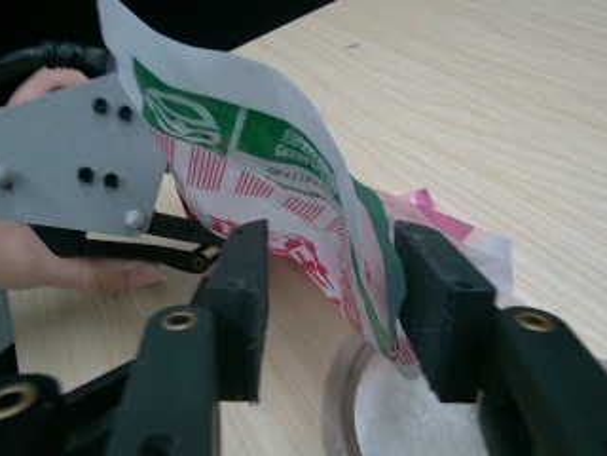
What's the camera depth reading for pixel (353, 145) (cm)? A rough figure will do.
33
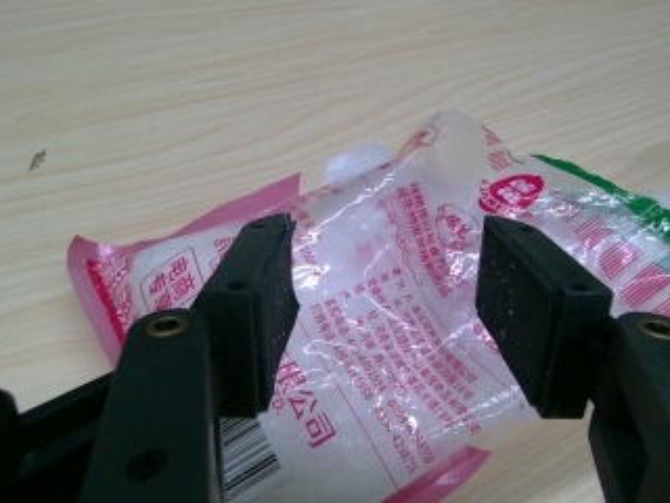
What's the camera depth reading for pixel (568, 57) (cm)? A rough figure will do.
33
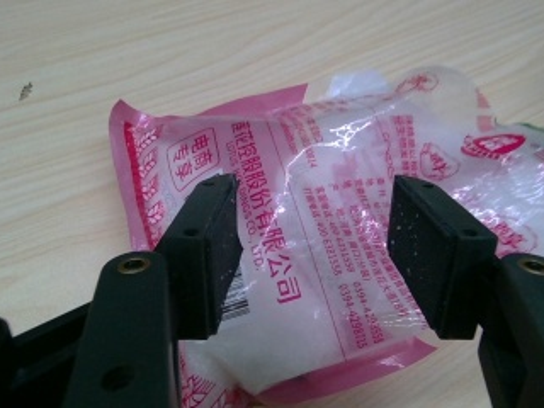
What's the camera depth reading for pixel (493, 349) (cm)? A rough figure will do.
7
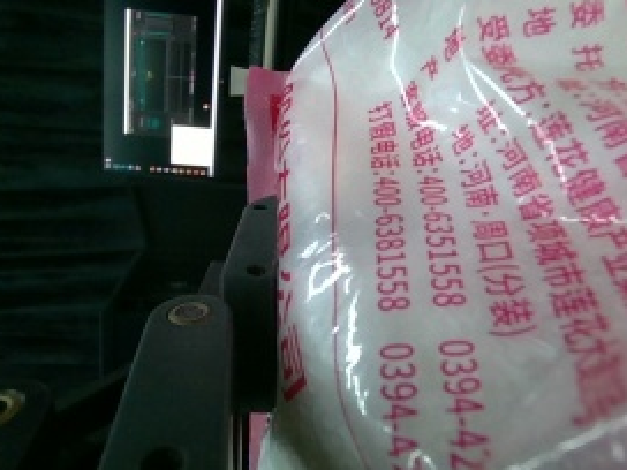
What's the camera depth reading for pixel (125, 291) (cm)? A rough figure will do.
213
